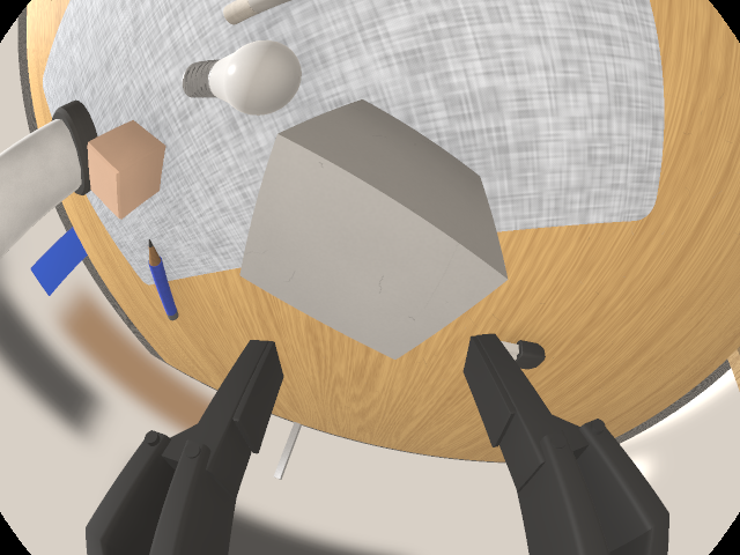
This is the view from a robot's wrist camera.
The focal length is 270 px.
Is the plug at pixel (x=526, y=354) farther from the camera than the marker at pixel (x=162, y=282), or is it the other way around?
marker
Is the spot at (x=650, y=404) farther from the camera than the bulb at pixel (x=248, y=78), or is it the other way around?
spot at (x=650, y=404)
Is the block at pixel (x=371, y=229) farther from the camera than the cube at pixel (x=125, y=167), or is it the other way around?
cube
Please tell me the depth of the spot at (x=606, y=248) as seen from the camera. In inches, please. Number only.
3.9
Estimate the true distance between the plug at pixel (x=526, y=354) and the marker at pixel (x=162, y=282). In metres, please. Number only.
0.302
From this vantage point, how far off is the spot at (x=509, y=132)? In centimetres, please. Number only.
8.4
